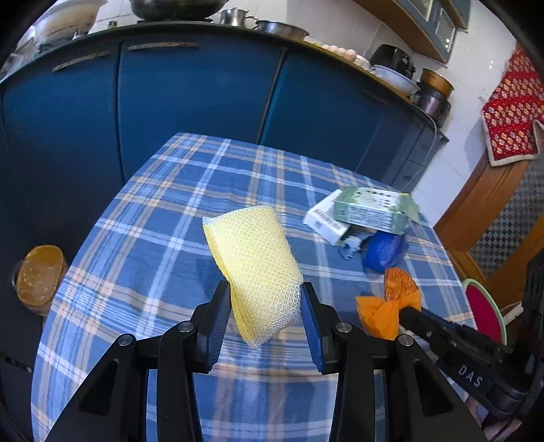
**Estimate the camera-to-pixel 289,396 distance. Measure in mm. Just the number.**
119

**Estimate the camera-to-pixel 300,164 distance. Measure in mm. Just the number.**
373

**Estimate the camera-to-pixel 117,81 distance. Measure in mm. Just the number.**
272

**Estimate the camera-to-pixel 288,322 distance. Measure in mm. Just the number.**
121

